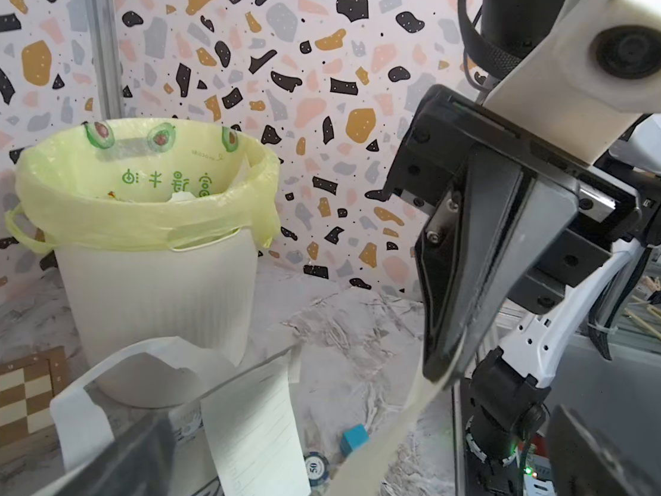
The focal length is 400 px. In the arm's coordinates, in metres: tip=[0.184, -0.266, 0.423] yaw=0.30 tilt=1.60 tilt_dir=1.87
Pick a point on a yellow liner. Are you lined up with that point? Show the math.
Yellow liner: pixel (155, 227)
Going straight down, the gripper lands: below the picture
Offset right in the picture ≈ -0.188 m
Offset up in the picture ≈ 0.286 m
Picture right, in the arm's axes = (cos(yaw), sin(yaw)) = (cos(0.30), sin(0.30)) = (0.955, 0.296)
Picture up, in the arm's axes = (-sin(yaw), cos(yaw)) = (-0.296, 0.955)
Move = offset right × picture right + offset up × picture up = -0.188 × (0.955, 0.296) + 0.286 × (-0.296, 0.955) = (-0.264, 0.217) m
Goal = tip + move = (0.184, -0.266) + (-0.264, 0.217) = (-0.080, -0.049) m
Distance to move = √((-0.264)² + 0.217²) = 0.342 m
Lined up (within 0.02 m)? 0.342 ≥ 0.02, so no
